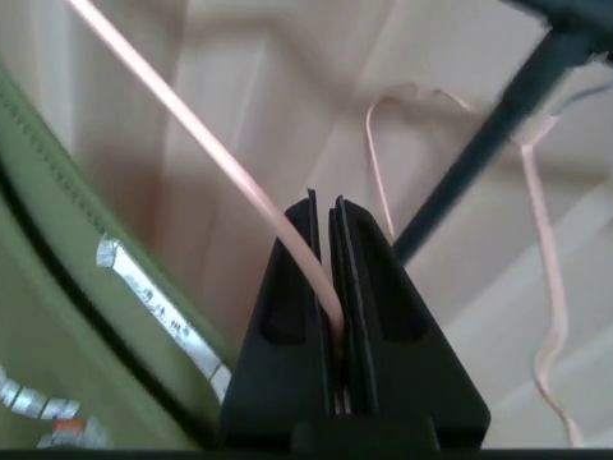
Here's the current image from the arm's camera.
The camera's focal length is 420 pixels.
- Length of the straight line joining the spot at x=567, y=53 and the spot at x=600, y=421?
(a) 17.8 inches
(b) 132.6 inches
(c) 67.9 inches
(d) 34.8 inches
- (d)
- Estimate the distance from the camera to the spot at x=597, y=178.
(a) 40.6 inches
(b) 87.6 inches
(c) 18.9 inches
- (c)
- When you look at this picture and think about how far things are from the camera, which would you say is nearer, the spot at x=567, y=53 or the spot at x=474, y=30?
(a) the spot at x=567, y=53
(b) the spot at x=474, y=30
- (a)
- Guess how far the spot at x=285, y=35 is from the lens.
(a) 15.8 inches
(b) 8.9 inches
- (a)
- Please compare the spot at x=520, y=261 and the spot at x=498, y=327 and say which is nearer to the camera.
(a) the spot at x=498, y=327
(b) the spot at x=520, y=261
- (b)
- Range to the spot at x=600, y=421?
(a) 17.4 inches
(b) 32.0 inches
- (b)
